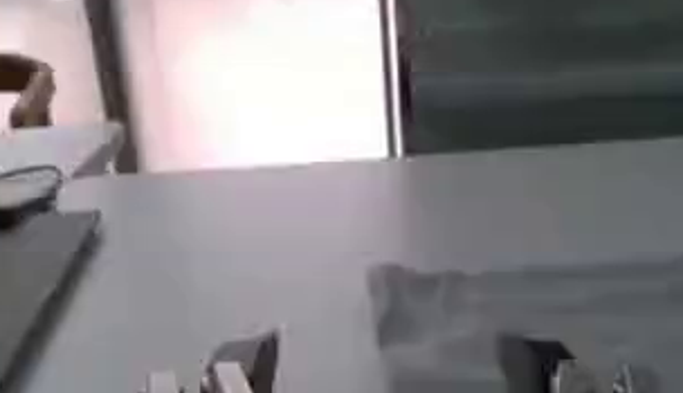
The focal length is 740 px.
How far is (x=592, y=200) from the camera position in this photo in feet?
1.900

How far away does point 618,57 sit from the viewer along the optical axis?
1296 millimetres

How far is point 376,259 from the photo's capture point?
514 millimetres

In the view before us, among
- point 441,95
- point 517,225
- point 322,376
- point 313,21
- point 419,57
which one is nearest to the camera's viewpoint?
point 322,376

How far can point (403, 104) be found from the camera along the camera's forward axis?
113.3 centimetres

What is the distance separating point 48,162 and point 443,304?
51.1cm

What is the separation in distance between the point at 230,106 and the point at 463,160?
4.122ft

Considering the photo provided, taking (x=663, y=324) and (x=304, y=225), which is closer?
(x=663, y=324)

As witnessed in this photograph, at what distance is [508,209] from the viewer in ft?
1.881

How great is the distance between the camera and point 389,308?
44.6 centimetres

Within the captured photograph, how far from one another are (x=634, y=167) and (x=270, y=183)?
321 millimetres

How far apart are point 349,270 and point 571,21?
122.9 cm

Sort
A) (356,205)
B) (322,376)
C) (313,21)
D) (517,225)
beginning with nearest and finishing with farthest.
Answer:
(322,376) < (517,225) < (356,205) < (313,21)

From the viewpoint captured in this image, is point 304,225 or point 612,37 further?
point 612,37

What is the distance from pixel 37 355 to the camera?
0.434 meters

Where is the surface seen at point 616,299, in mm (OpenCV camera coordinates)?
(162, 61, 437)

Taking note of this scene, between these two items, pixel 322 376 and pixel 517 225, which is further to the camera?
pixel 517 225

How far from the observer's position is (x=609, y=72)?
1210 millimetres

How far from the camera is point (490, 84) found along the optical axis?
1.218 metres

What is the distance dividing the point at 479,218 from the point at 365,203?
0.098 meters

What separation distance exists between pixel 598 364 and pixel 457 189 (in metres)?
0.260

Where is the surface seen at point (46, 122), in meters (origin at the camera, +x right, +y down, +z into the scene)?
(-0.610, -0.154, 1.530)

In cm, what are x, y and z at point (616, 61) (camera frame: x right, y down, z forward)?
(47.6, -23.3, 126.6)
